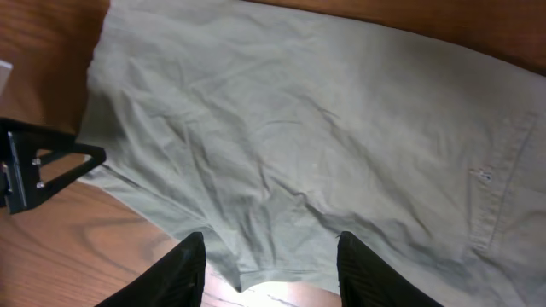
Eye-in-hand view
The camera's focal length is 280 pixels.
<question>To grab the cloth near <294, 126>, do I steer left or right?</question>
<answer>right</answer>
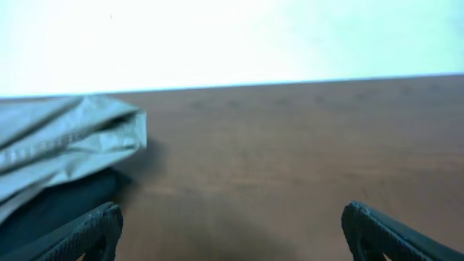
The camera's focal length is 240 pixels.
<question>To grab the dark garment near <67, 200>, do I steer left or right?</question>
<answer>left</answer>
